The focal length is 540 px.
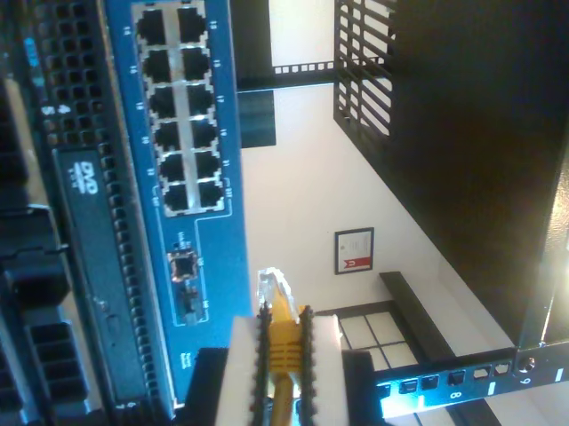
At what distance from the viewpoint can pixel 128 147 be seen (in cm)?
21.1

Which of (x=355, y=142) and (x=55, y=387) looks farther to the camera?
(x=355, y=142)

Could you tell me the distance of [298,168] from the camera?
2.97 meters

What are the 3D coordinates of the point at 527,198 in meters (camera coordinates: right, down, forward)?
(0.124, -0.006, 0.285)

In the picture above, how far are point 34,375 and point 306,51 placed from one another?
239.1 centimetres

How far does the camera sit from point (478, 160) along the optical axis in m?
0.33

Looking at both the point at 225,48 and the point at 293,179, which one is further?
the point at 293,179

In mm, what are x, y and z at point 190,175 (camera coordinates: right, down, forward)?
(-42, -15, 227)

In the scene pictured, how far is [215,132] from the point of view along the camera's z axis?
0.22 m

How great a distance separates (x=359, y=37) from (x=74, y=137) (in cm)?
37.6

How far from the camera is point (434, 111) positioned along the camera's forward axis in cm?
38.2

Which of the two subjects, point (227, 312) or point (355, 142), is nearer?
point (227, 312)

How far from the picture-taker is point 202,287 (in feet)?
0.84

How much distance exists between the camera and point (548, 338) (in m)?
0.32

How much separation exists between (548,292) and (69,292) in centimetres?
24.1

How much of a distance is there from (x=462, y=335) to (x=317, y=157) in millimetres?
1354

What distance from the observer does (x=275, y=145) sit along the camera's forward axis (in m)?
2.88

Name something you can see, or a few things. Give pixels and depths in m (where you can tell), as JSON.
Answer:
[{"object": "blue switch", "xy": [209, 257], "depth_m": 0.249}, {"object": "cable", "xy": [283, 341]}, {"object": "port block", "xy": [179, 106], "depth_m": 0.212}]
